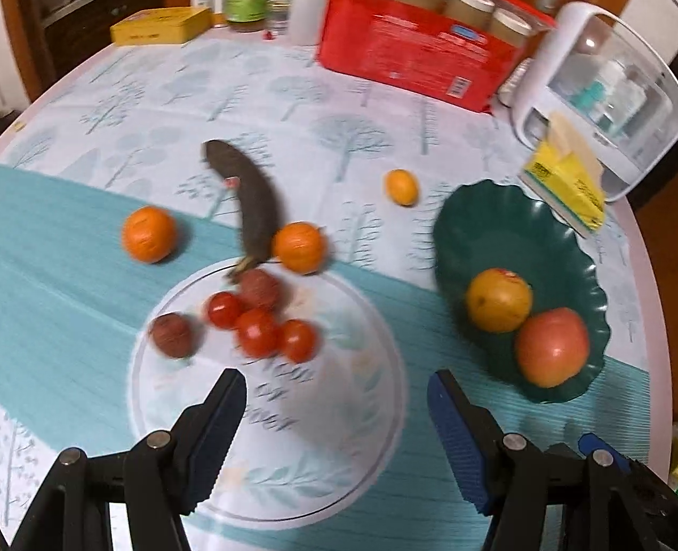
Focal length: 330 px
<question>Estimate the distance between the camera and pixel (297, 290). Report lengths in centimetres. Return JSON.</question>
<answer>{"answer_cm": 25.1}</answer>
<question>Estimate the distance between the camera and pixel (477, 346). Report lengths in centimetres. Return JSON.</question>
<answer>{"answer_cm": 23.5}</answer>
<question>Estimate the distance between the camera and pixel (294, 345). Report lengths in centimetres. Return JSON.</question>
<answer>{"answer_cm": 20.9}</answer>
<question>Estimate the distance between the camera and pixel (486, 151). Report lengths in centimetres. Return JSON.</question>
<answer>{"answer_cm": 40.7}</answer>
<question>Estimate the distance between the camera and pixel (237, 90). Report lengths in centimetres. Return JSON.</question>
<answer>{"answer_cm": 36.6}</answer>
